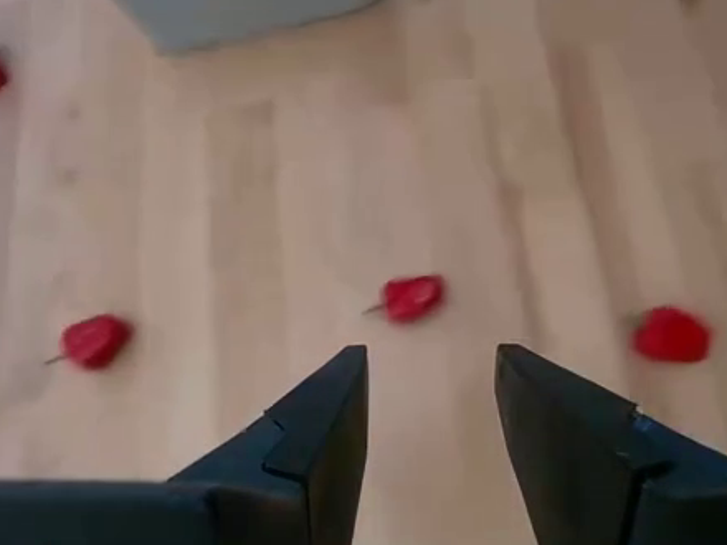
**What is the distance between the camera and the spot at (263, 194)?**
Measured from the camera, the spot at (263, 194) is 35.1 cm away.

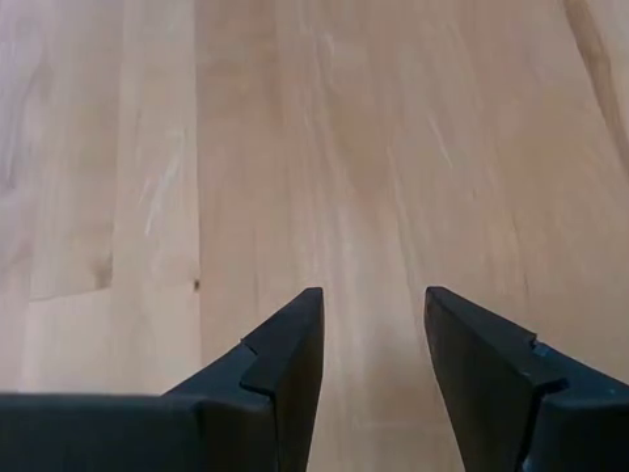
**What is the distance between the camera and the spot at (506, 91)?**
Measured from the camera, the spot at (506, 91) is 18.7 cm away.

